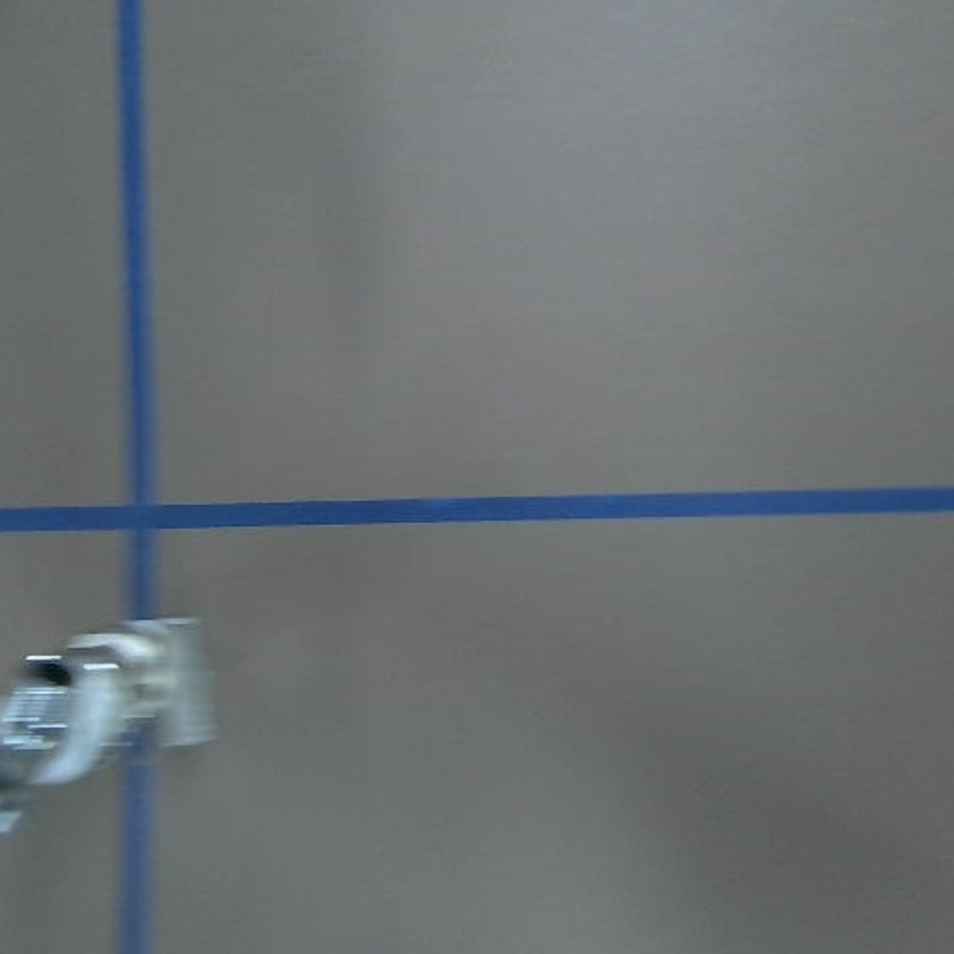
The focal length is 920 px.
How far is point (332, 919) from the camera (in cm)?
39.2
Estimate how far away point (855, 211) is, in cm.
36.8
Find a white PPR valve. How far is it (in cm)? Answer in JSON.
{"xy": [136, 674], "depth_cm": 34.8}
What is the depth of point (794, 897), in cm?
38.5
